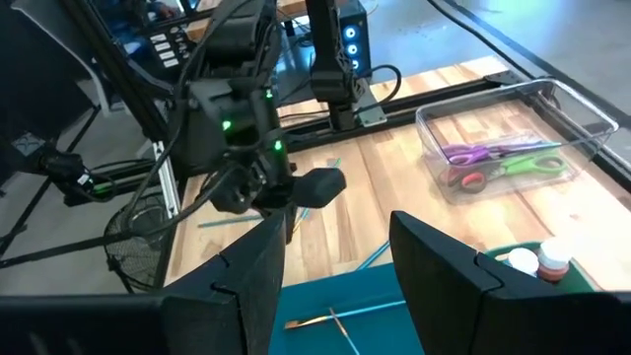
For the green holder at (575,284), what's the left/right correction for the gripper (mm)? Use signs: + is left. -280
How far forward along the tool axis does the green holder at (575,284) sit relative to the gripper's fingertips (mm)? 192
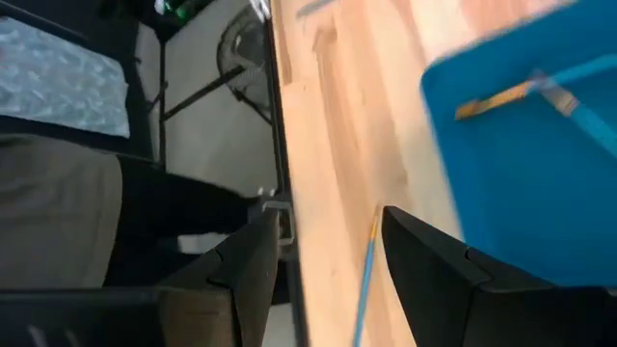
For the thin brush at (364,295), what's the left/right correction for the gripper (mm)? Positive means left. -47
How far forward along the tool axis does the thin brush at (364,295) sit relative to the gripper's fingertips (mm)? 153
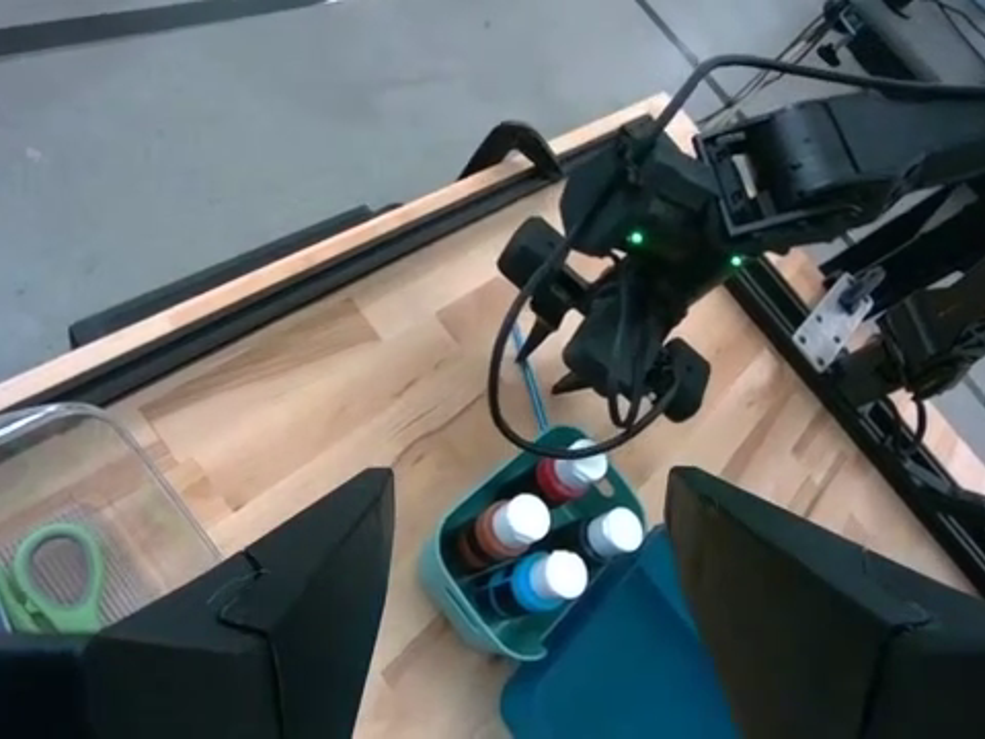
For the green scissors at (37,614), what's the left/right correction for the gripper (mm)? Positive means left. 232
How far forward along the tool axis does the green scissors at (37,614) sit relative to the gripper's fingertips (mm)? 175
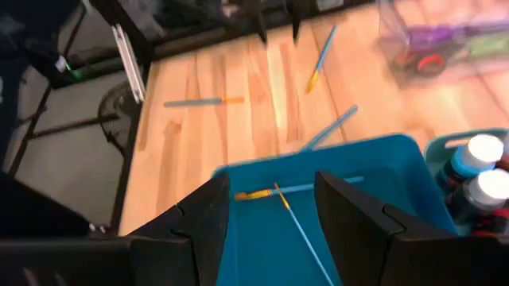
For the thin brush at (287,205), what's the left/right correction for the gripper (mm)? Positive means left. -37
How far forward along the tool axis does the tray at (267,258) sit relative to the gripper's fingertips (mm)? 167
